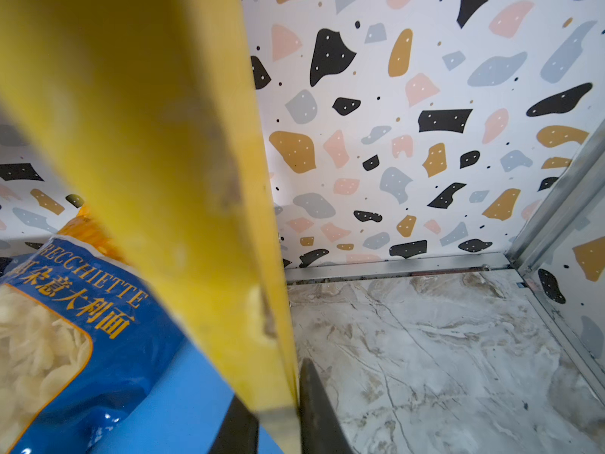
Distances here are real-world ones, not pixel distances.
The vector from point (356,90) to point (397,334) has a length of twenty-seven centimetres.
The distance from the camera to point (556,352) is thirty-two centimetres.
From the lens, point (282,249) is about forty centimetres away.
Looking at point (302,104) and point (51,273), the camera sits closer to point (51,273).
The distance from the camera to point (397,334) is thirty-three centimetres.
Of point (90,232) and point (356,90), the camera is farther from point (356,90).
